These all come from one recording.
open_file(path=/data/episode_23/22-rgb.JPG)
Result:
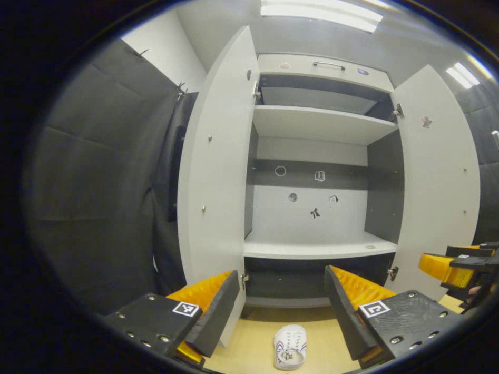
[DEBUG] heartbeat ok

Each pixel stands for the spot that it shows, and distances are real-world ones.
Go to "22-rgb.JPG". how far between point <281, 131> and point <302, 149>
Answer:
8.1 centimetres
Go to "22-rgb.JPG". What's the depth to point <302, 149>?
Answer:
40.3 centimetres
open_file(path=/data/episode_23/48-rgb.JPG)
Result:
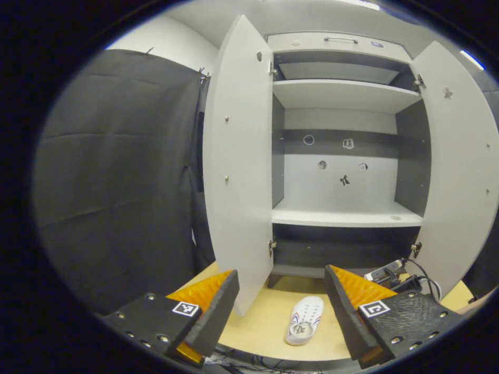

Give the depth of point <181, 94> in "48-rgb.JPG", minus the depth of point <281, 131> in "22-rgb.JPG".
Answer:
19.7 centimetres
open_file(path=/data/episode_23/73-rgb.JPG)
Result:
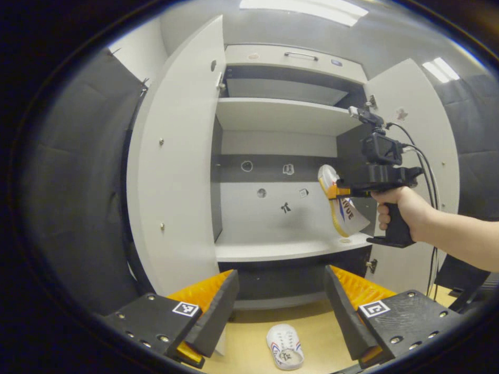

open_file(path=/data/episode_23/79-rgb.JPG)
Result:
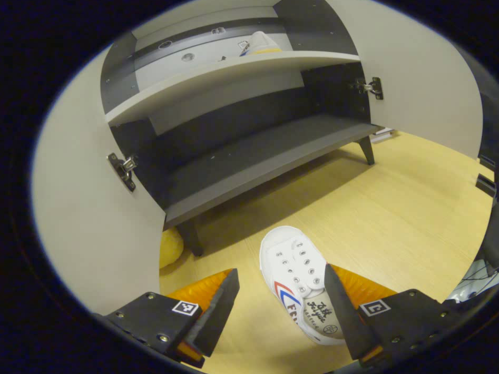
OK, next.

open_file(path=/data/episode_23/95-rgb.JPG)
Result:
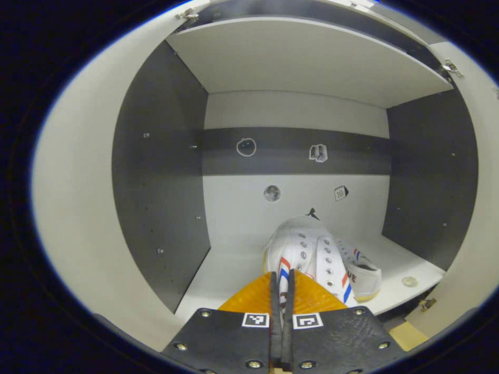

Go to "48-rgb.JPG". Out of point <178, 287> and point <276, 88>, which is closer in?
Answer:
point <276, 88>
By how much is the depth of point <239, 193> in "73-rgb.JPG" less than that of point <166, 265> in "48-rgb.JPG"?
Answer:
30.9 centimetres
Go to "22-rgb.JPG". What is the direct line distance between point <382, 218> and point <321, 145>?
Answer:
25.8 centimetres
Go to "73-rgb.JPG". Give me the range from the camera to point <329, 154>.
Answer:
39.9 centimetres
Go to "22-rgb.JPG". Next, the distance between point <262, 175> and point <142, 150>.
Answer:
45.6 centimetres
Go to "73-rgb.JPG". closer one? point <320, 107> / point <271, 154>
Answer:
point <320, 107>
